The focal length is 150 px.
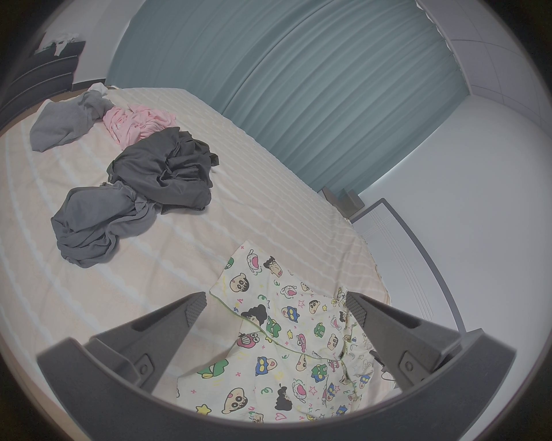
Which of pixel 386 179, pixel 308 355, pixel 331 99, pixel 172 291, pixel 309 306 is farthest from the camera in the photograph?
pixel 386 179

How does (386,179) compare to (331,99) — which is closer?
(331,99)

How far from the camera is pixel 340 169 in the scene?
148.8 cm

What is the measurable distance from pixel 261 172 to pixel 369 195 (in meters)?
1.327

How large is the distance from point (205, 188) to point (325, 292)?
0.504 m

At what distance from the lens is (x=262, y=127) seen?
1244 millimetres

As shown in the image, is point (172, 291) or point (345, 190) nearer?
point (172, 291)

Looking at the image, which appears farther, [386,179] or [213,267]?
[386,179]

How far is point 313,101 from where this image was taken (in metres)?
1.067

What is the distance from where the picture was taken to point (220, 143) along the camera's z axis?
0.641 metres

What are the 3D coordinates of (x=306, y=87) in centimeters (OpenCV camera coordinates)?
(26.1, -114.1, 99.0)

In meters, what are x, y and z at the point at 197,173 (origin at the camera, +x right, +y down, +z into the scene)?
(-0.197, -0.119, 0.339)

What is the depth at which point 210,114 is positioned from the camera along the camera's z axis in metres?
0.792

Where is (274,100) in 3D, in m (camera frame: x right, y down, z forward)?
(-0.005, -1.054, 1.078)

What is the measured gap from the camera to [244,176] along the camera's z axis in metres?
0.599

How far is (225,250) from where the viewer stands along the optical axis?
0.332m

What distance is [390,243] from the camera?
3.272 ft

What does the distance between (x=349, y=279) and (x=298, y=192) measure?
58.9cm

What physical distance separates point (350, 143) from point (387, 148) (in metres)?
0.457

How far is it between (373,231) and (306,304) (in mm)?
1132

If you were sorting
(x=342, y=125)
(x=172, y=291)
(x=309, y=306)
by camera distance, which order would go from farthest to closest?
(x=342, y=125) → (x=309, y=306) → (x=172, y=291)

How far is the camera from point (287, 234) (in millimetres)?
554

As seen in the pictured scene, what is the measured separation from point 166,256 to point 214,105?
143.2 cm
